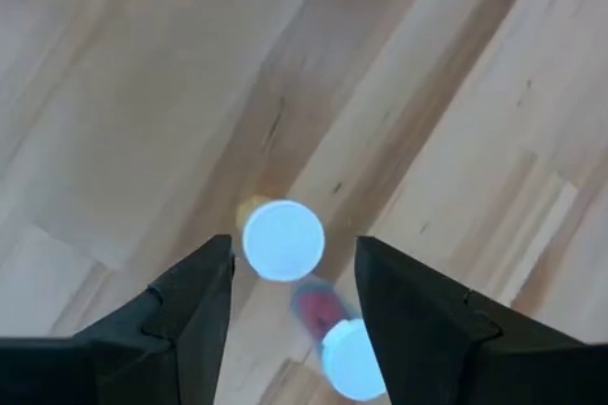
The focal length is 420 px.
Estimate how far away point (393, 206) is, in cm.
20.6
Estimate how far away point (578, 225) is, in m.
0.222
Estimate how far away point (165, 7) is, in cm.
18.6
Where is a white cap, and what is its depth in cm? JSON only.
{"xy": [281, 231], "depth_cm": 13.3}
